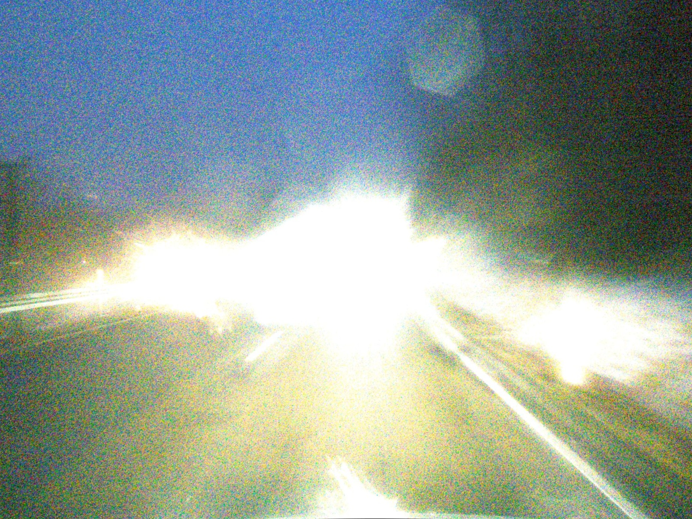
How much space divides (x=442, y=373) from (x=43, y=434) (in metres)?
5.20

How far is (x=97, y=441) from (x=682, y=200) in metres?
12.1

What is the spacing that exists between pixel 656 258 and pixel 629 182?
9.19 feet

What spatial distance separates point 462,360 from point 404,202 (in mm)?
51696

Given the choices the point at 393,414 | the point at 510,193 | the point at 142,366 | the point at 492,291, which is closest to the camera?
the point at 393,414

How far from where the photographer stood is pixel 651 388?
7.97 m

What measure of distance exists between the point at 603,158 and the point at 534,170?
8838mm

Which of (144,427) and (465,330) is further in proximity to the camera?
(465,330)

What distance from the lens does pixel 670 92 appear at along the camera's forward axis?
14.2m

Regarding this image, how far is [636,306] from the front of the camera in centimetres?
1136

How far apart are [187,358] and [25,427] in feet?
13.9

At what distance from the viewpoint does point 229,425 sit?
21.2 ft

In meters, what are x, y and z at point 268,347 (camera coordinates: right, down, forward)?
(-1.31, 1.43, 11.91)

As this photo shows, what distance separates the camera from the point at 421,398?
7809 millimetres

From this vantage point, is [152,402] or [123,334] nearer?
[152,402]

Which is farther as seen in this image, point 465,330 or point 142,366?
point 465,330

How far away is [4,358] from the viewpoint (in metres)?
10.7

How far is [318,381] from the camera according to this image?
875 centimetres

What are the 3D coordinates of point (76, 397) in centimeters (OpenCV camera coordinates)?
(-290, 141, 763)

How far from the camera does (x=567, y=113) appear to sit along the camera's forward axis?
21.3 metres

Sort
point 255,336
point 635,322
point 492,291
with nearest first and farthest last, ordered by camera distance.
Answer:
point 635,322 < point 255,336 < point 492,291

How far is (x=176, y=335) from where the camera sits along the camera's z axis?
13480 mm

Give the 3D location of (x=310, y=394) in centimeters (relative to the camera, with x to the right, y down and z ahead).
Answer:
(-40, 145, 790)
